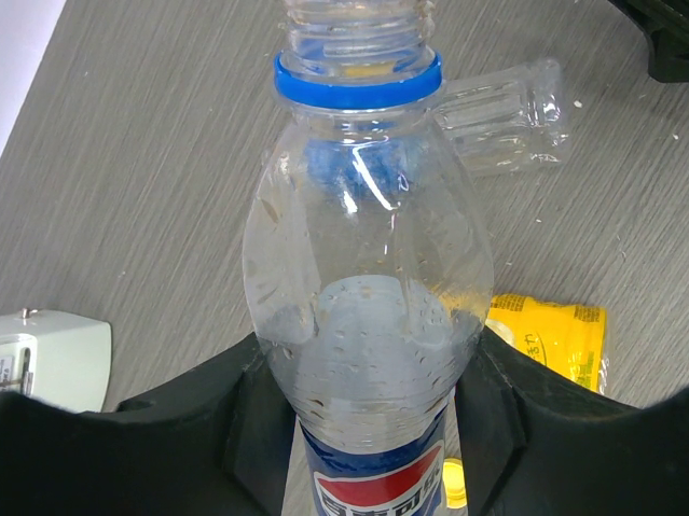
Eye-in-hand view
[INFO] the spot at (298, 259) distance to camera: 3.3 in
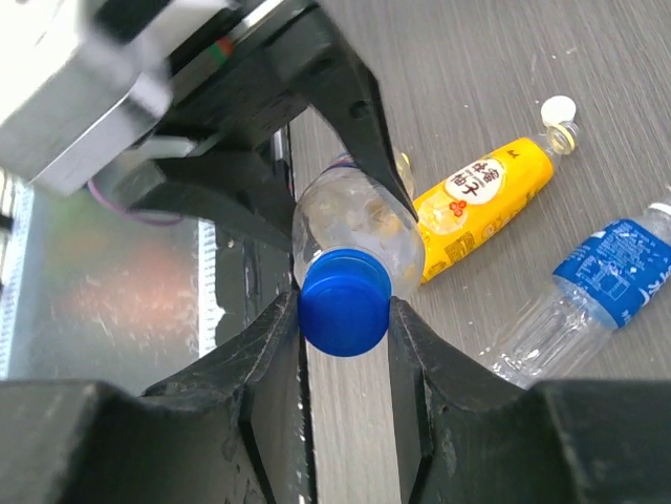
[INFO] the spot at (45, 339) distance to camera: 25.5 in
